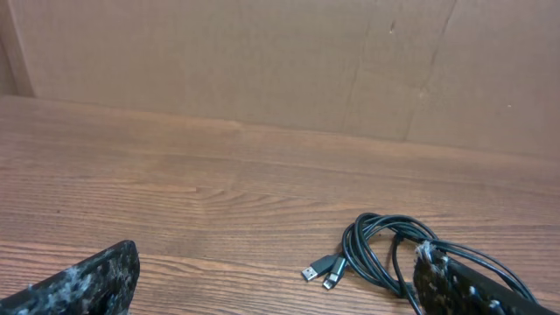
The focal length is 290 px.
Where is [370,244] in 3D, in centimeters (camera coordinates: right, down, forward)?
(10.9, 10.5, 34.3)

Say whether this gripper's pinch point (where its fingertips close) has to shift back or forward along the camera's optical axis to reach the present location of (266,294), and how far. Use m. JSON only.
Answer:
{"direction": "forward", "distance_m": 0.175}

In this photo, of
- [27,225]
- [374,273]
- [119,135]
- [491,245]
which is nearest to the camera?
[374,273]

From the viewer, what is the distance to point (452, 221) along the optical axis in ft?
1.315

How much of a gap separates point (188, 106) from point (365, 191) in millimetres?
399

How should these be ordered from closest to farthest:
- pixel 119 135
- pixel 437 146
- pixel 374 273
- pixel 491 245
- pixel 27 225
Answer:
1. pixel 374 273
2. pixel 27 225
3. pixel 491 245
4. pixel 119 135
5. pixel 437 146

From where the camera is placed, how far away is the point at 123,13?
52.2 centimetres

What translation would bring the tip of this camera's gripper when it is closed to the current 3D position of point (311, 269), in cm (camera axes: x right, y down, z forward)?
(3.3, 8.2, 20.0)

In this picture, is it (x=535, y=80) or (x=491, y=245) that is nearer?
(x=491, y=245)

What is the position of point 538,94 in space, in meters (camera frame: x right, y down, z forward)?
(0.540, -0.133, 0.589)

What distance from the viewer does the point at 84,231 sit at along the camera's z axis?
30.9 centimetres

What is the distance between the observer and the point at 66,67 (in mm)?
568

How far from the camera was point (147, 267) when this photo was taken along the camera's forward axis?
0.917ft

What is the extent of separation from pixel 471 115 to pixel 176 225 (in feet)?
2.056

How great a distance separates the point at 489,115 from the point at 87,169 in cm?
76.7

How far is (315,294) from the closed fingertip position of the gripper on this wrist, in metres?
0.210

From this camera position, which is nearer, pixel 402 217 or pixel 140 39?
pixel 402 217

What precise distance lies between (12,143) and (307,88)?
0.511 meters

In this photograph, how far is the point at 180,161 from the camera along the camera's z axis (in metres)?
0.453

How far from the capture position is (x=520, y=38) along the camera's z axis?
540 millimetres

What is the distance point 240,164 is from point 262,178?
1.99 inches

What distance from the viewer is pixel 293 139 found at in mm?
574

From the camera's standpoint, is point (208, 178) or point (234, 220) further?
point (208, 178)

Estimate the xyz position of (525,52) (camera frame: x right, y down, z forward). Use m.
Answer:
(0.480, -0.208, 0.552)

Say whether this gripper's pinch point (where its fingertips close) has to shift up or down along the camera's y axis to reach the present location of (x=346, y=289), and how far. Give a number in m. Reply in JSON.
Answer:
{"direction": "down", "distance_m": 0.099}

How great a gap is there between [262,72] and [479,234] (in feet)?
1.493

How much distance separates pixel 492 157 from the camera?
62.1 cm
